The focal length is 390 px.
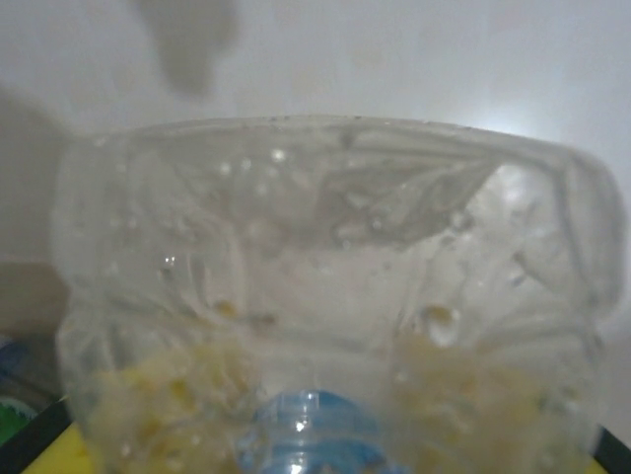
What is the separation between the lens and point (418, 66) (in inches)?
10.81

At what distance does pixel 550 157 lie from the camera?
11.63 inches

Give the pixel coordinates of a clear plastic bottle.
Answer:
[315,286]

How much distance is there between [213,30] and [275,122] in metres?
0.080

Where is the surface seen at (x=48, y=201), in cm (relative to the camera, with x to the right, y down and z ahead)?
(-26.3, -3.3, 37.9)

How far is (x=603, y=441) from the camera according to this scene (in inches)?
2.71

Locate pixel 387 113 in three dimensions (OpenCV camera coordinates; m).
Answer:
(0.056, -0.093, 0.293)

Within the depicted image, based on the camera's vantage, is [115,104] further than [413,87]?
Yes

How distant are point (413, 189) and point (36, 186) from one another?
35.5cm

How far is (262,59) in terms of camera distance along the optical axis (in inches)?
11.29

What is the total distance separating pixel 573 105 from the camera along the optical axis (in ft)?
0.898

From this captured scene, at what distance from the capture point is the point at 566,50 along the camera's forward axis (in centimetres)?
25.8

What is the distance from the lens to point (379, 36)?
0.269 metres

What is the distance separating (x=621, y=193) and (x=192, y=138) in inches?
13.65

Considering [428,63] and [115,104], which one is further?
[115,104]

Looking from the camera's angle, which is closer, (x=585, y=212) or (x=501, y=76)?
(x=501, y=76)

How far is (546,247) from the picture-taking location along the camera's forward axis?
31.2 cm
